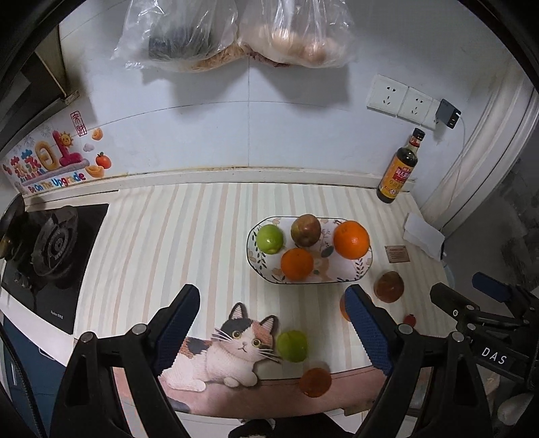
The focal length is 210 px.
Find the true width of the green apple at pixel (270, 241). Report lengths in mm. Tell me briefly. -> 54 millimetres or so.
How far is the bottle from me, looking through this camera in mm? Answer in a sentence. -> The depth is 431 millimetres.
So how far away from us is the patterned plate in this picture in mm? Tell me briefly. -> Depth: 423 millimetres.
